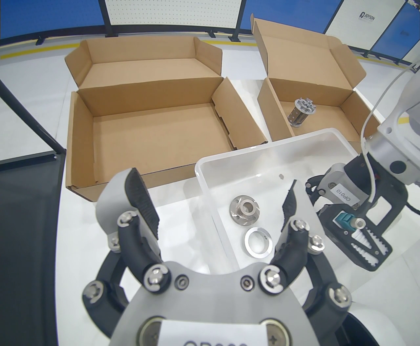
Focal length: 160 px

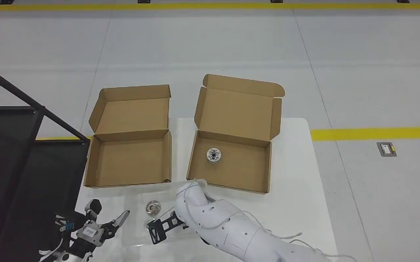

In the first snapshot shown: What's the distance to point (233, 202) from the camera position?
304mm.
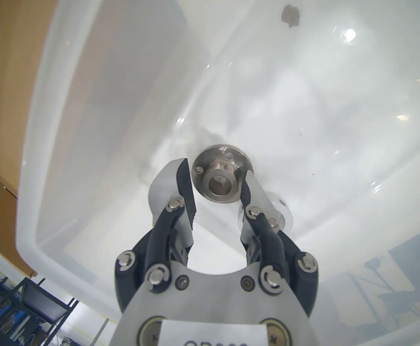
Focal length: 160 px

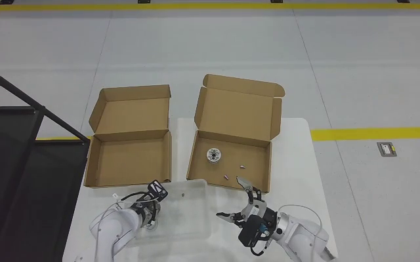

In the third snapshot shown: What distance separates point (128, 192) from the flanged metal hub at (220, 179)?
114mm.
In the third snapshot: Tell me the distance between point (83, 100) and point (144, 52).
76mm.
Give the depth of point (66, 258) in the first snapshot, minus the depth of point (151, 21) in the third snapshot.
122mm.
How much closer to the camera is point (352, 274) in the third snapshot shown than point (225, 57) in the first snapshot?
1288mm.
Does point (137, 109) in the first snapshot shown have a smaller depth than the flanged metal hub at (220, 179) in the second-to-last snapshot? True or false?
False.
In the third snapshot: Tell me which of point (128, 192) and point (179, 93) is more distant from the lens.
Point (128, 192).
